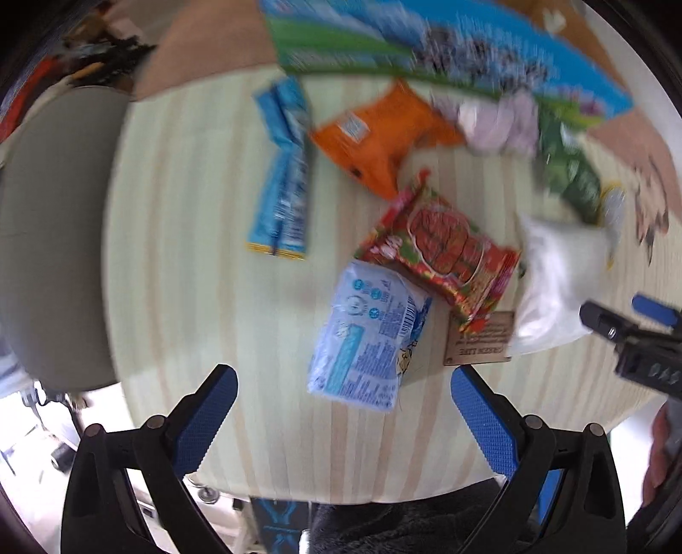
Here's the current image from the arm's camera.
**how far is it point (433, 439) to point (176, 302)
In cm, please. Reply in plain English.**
Straight line: 25.4 cm.

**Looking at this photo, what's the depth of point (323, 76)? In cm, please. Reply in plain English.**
The depth is 16.1 cm.

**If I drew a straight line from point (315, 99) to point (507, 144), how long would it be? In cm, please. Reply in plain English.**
Close to 16.8 cm.

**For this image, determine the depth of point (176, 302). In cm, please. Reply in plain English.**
Point (176, 302) sits about 18.6 cm away.

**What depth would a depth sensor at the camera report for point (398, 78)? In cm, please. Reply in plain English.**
15.9 cm, roughly.

